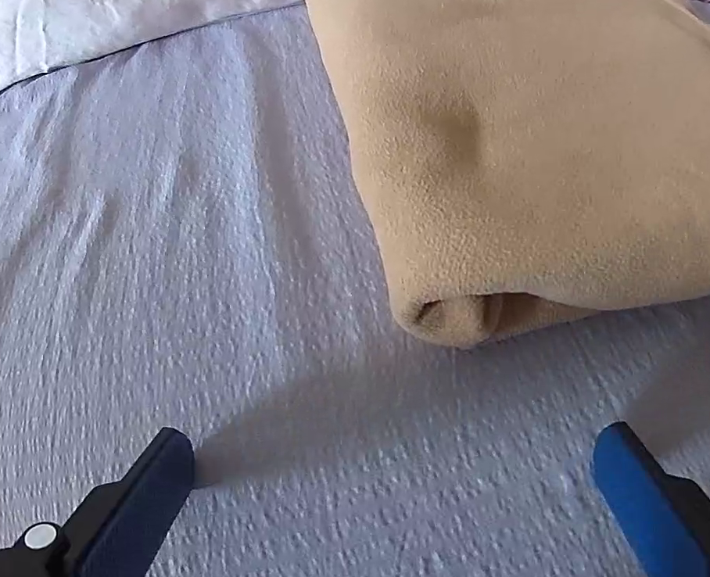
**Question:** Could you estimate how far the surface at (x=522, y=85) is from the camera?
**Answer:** 0.132 metres

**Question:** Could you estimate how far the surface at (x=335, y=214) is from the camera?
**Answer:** 0.158 metres

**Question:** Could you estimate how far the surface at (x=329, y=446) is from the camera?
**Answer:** 0.116 metres

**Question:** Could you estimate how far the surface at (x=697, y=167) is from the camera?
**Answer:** 0.109 metres

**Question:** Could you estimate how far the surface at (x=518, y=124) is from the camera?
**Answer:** 0.124 metres

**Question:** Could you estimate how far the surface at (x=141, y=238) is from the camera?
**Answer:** 0.156 metres

